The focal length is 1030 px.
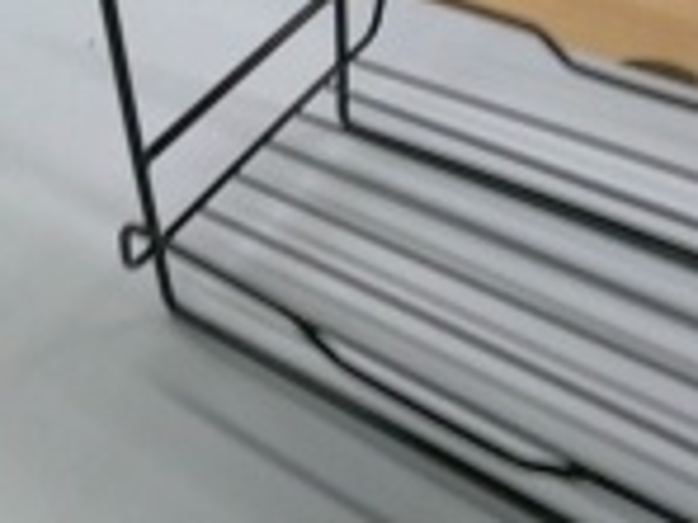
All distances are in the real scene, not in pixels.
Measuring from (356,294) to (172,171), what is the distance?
0.087 metres

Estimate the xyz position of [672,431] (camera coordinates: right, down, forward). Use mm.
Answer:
(85, 45, 304)

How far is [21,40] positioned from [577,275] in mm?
251

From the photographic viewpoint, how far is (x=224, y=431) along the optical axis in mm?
300

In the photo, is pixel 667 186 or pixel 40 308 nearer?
pixel 40 308

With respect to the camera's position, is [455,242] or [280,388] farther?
[455,242]

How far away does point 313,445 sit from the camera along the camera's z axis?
0.978ft

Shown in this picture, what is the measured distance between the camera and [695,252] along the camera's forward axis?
13.57 inches

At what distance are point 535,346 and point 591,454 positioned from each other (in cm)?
3.7

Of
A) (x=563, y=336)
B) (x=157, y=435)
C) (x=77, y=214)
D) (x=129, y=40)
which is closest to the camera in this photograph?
(x=157, y=435)

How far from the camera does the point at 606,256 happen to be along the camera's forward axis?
346 mm

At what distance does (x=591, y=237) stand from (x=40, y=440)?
0.609 feet

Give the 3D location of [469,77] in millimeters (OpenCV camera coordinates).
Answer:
(45, -72, 407)

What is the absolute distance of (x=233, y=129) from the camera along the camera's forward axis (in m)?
0.388

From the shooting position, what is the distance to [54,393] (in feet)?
1.005

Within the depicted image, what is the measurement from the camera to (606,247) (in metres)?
0.349

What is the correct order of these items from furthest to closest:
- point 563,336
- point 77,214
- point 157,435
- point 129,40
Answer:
point 129,40, point 77,214, point 563,336, point 157,435

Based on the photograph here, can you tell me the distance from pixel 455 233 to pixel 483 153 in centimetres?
4.1

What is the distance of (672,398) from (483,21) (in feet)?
0.611

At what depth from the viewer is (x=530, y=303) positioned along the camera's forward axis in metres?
0.333

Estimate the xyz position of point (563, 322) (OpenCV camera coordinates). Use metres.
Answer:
(0.062, 0.017, 0.328)

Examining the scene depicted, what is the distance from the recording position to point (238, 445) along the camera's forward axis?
0.975 feet

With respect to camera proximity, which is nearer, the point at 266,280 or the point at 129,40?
the point at 266,280
